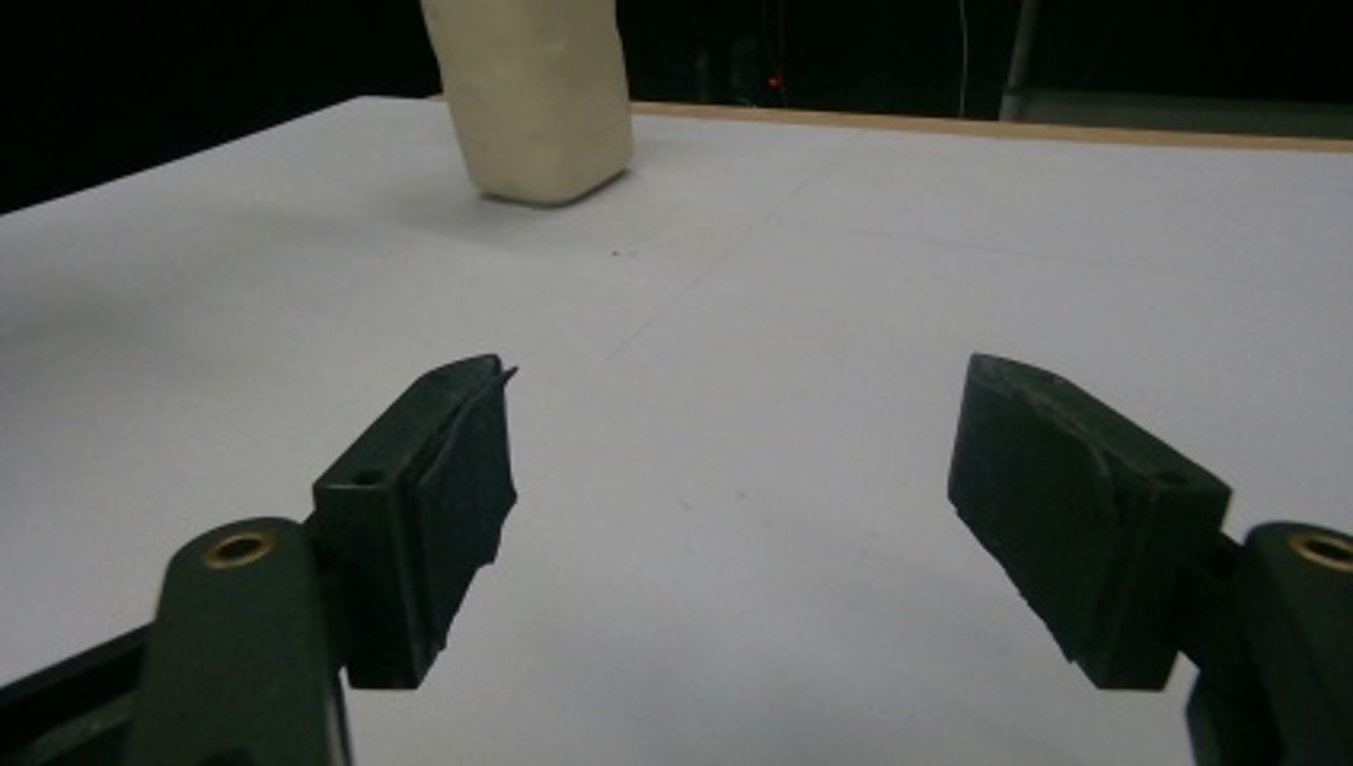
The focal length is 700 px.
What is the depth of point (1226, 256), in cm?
27.0
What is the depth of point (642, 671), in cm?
15.4
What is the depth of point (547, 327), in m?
0.278
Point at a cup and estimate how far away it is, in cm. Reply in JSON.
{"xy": [534, 97], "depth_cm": 34.4}
